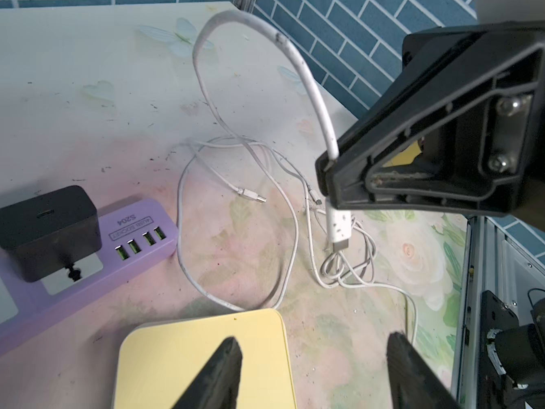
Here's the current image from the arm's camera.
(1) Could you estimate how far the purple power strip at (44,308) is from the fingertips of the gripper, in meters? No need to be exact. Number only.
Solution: 0.20
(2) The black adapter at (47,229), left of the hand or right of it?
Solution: left
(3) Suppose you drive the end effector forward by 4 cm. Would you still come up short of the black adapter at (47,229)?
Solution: Yes
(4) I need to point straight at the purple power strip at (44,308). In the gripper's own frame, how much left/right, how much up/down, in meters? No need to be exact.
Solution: left: 0.18, then down: 0.07
